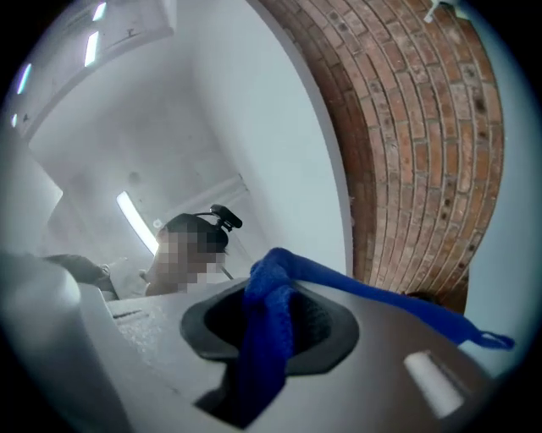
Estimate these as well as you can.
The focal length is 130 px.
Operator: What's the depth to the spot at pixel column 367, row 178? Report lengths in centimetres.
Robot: 52.5 centimetres from the camera.
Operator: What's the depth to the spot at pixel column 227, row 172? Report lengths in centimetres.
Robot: 177.2 centimetres from the camera.
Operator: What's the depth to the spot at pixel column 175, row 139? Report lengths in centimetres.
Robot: 134.1 centimetres from the camera.
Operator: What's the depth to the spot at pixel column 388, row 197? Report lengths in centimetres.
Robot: 47.4 centimetres from the camera.
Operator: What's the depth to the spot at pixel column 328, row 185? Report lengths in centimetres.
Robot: 59.1 centimetres from the camera.
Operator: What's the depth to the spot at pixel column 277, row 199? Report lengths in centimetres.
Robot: 111.9 centimetres from the camera.
